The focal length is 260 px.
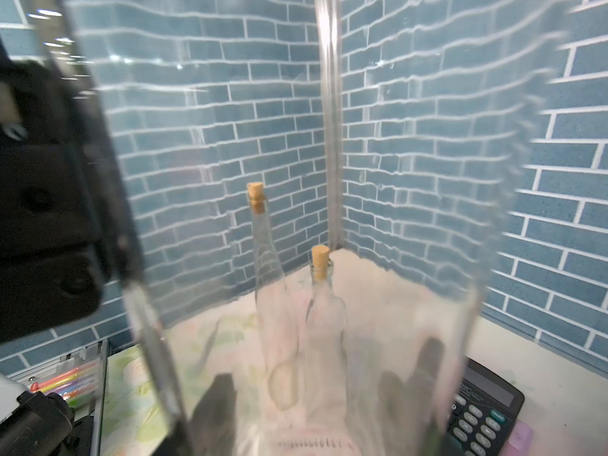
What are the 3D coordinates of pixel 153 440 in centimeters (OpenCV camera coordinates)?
(-23.6, 31.0, 38.5)

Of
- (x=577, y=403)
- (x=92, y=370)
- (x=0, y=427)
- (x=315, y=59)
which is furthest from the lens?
(x=315, y=59)

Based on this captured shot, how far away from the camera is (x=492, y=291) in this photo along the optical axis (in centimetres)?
57.1

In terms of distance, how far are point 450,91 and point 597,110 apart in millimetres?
199

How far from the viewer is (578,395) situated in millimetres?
405

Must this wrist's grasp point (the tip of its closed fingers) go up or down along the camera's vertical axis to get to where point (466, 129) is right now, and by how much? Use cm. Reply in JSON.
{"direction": "up", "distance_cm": 22.1}

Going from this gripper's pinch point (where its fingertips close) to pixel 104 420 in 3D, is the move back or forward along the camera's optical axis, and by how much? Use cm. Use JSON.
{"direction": "forward", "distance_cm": 32.6}

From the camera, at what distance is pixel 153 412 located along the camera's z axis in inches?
16.69

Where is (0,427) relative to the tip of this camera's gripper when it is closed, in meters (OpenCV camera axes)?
(-0.338, 0.154, 0.177)

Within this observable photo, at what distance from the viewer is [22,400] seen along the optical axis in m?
0.285

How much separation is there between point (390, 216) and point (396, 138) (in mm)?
161

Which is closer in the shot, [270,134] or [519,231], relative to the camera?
[519,231]

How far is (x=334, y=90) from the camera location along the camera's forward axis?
0.673 meters

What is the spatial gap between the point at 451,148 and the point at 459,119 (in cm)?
4.7

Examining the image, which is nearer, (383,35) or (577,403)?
(577,403)

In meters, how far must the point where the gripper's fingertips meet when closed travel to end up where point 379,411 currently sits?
0.248

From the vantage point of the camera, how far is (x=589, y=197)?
0.414 meters

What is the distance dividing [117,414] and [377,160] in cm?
70.3

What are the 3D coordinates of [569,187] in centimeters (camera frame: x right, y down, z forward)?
(43.3, -6.2, 43.1)

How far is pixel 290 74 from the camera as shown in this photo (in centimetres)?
64.7

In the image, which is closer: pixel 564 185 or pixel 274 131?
pixel 564 185

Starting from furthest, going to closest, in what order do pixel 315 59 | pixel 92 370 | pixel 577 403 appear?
1. pixel 315 59
2. pixel 92 370
3. pixel 577 403

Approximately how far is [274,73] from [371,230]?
42.6 cm

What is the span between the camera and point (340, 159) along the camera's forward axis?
0.698 m

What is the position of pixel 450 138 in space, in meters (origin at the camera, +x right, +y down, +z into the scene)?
(0.276, -0.156, 0.496)

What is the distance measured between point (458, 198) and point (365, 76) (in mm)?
332

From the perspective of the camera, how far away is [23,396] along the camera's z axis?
287 mm
